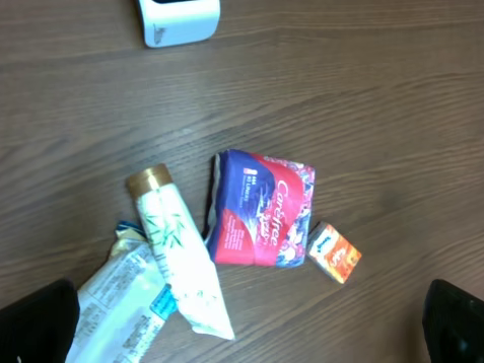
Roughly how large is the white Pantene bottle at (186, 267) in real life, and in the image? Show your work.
Real size ≈ 19.8 cm
Endpoints: (142, 171), (218, 336)
Size in the image = √((218 − 142)² + (336 − 171)²) = 182 px
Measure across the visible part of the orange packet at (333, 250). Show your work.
Real size ≈ 5.2 cm
Endpoints: (319, 265), (344, 239)
Size in the image = √((344 − 319)² + (265 − 239)²) = 36 px
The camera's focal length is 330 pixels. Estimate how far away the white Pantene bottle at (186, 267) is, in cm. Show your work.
Depth = focal length × real size / size in the image = 330 × 19.8 / 182 = 35.9 cm
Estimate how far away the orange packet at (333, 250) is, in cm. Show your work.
Depth = focal length × real size / size in the image = 330 × 5.2 / 36 = 47.7 cm
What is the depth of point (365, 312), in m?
0.50
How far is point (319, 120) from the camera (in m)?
0.48
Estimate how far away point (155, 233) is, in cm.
35.9
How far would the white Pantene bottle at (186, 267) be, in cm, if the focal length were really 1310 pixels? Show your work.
Depth = focal length × real size / size in the image = 1310 × 19.8 / 182 = 142.5 cm
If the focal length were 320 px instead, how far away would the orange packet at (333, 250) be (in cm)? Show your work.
Depth = focal length × real size / size in the image = 320 × 5.2 / 36 = 46.2 cm
